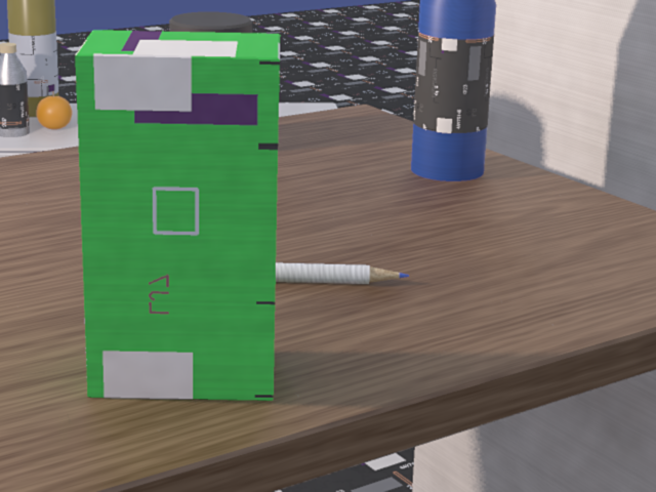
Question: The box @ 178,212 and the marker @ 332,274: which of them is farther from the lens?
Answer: The marker

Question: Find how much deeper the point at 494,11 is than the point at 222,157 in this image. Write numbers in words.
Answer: Three hundred ninety-two millimetres

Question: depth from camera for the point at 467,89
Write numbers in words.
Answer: One thousand thirty-eight millimetres

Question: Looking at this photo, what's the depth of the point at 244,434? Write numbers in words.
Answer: Six hundred fifty-five millimetres

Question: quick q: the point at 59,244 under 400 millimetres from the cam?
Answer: Nope

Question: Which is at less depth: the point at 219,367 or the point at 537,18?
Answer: The point at 219,367

